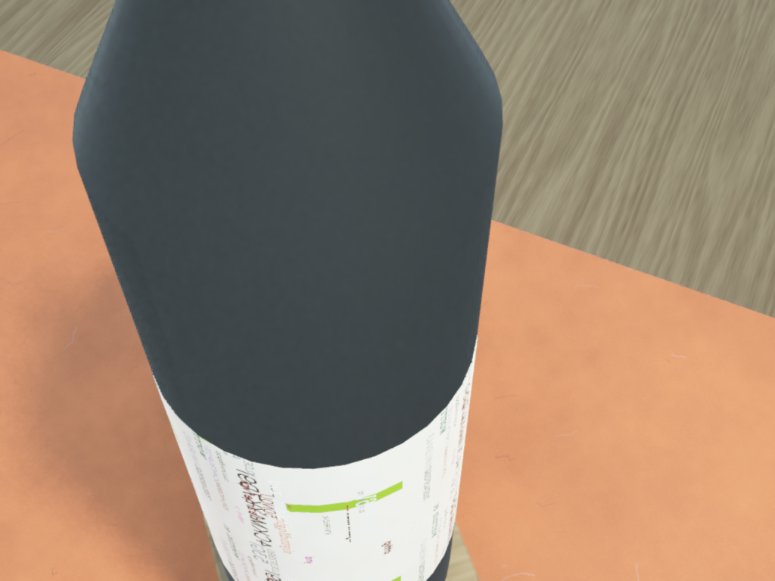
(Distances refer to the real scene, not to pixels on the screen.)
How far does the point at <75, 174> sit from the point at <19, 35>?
About 164.4 cm.
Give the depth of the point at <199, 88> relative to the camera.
About 16.9 cm.
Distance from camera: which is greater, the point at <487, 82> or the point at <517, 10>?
The point at <517, 10>.
